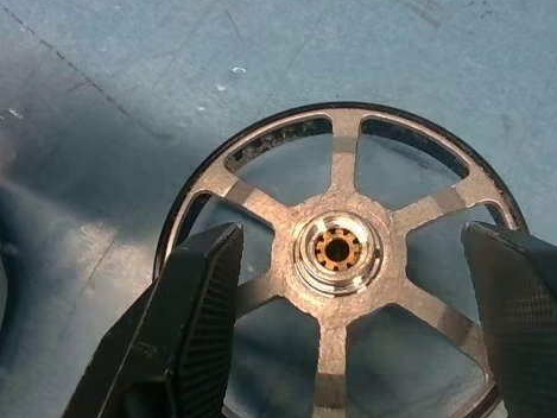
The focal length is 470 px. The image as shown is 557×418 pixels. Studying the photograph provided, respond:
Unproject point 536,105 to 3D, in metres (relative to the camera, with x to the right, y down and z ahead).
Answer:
(0.080, -0.032, 0.140)

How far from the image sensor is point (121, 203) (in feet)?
0.456

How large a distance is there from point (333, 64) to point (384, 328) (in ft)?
0.269

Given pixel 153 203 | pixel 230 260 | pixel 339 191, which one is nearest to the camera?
pixel 230 260

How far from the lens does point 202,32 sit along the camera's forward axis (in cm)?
15.4

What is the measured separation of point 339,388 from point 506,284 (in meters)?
0.043

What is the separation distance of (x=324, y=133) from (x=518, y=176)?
0.059 metres

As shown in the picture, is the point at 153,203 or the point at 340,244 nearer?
the point at 340,244

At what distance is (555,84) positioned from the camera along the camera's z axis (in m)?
0.141

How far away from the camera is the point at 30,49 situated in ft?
0.514

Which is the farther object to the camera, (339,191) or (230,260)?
(339,191)

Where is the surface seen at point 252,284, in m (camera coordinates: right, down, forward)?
(-0.006, 0.018, 0.111)

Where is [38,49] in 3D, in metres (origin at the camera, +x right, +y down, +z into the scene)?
(-0.080, -0.054, 0.156)

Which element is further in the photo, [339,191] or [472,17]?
[472,17]

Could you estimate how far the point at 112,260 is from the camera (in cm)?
13.4

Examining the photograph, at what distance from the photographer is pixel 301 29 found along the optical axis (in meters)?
0.152

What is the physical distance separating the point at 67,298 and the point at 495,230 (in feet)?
0.364

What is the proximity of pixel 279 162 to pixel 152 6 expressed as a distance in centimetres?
7.3

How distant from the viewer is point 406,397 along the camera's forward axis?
0.118 m

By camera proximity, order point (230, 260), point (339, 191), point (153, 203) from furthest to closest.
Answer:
point (153, 203) > point (339, 191) > point (230, 260)

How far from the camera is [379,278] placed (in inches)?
4.19

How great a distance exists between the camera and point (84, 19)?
0.158 meters

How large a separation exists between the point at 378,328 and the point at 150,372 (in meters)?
0.073
